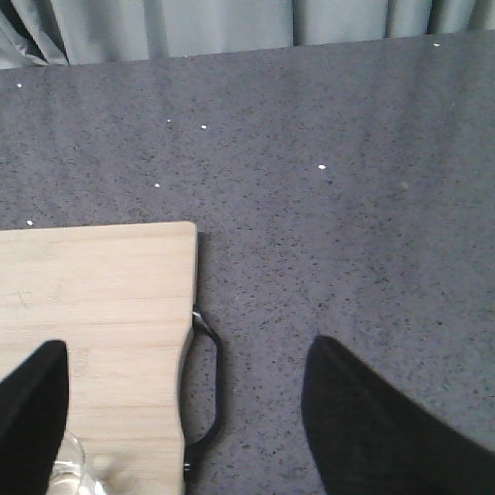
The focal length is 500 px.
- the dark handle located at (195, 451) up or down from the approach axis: down
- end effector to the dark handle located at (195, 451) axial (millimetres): 128
